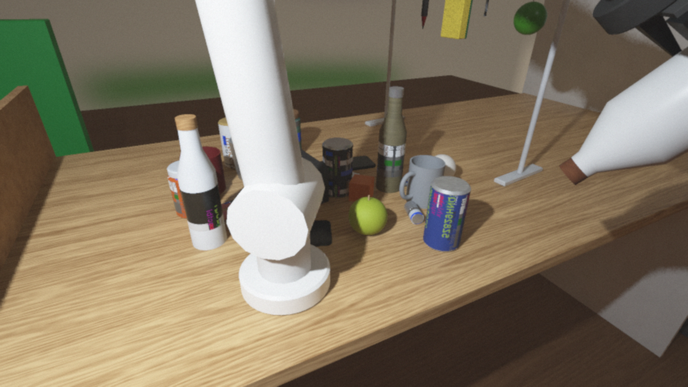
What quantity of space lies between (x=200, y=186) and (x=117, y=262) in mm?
196

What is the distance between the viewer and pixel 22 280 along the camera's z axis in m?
0.567

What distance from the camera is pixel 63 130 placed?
168.7 cm

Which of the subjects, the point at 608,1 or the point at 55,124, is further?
the point at 55,124

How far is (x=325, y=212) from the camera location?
0.757m

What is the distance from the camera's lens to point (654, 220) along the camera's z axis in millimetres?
787

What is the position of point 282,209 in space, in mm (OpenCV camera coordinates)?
(-74, 19, 437)

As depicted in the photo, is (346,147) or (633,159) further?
(346,147)

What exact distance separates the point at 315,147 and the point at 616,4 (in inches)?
32.24

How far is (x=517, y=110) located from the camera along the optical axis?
1.453 m

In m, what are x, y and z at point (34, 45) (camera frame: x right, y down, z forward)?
(-1.293, -0.617, 1.514)

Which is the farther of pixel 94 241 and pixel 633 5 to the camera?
pixel 94 241

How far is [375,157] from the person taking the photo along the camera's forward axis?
1.015 metres

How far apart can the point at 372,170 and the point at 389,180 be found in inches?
5.16

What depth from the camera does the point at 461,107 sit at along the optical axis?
1491mm

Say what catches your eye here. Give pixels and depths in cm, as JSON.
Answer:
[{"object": "mug", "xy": [421, 178], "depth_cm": 74.5}, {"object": "ball", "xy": [530, 18], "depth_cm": 77.2}, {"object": "can", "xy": [446, 213], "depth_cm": 60.3}, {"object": "block", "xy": [361, 187], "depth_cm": 77.6}]

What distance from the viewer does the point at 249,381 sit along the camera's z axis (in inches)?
16.76

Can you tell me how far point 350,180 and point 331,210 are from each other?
0.085 meters
